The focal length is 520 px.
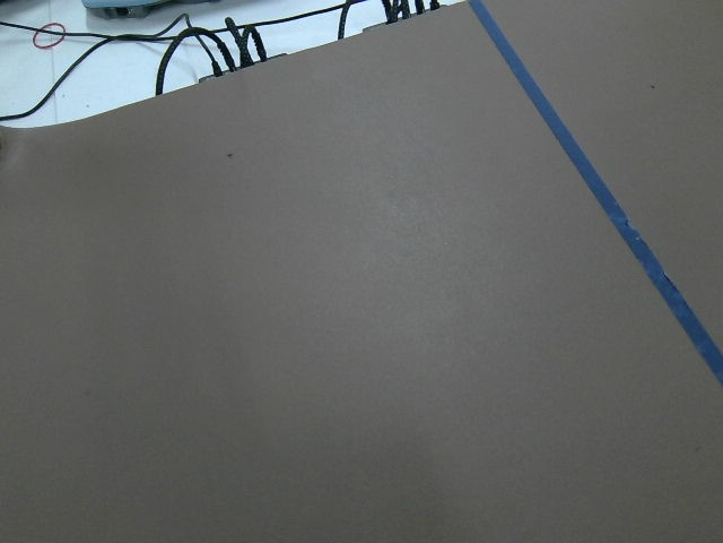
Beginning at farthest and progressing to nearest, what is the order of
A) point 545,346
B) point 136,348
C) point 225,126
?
point 225,126
point 136,348
point 545,346

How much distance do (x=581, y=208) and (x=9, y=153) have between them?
39.8cm

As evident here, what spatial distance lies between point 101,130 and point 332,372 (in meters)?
0.258

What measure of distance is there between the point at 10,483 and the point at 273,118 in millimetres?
273

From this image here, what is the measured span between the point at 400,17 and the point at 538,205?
27.8 centimetres

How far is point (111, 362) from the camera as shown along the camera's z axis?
11.85 inches

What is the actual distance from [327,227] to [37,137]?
0.774ft

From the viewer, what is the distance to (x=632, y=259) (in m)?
0.301

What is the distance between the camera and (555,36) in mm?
387

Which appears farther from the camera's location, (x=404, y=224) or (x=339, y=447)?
(x=404, y=224)

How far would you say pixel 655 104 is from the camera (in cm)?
35.0

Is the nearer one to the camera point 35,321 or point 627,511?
point 627,511

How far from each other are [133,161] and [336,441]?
24.4 centimetres

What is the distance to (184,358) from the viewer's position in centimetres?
29.8

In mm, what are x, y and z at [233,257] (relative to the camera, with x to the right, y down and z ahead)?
(-81, -8, 326)

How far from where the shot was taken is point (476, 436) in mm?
265

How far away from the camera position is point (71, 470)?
0.903 feet

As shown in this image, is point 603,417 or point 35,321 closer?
point 603,417

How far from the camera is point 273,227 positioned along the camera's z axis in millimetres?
334

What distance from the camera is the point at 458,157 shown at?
34.6 centimetres

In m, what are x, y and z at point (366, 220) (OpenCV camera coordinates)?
(0.002, -0.031, 0.330)

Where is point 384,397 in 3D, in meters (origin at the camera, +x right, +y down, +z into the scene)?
(0.012, 0.068, 0.278)

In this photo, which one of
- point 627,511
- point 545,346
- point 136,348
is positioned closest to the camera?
point 627,511
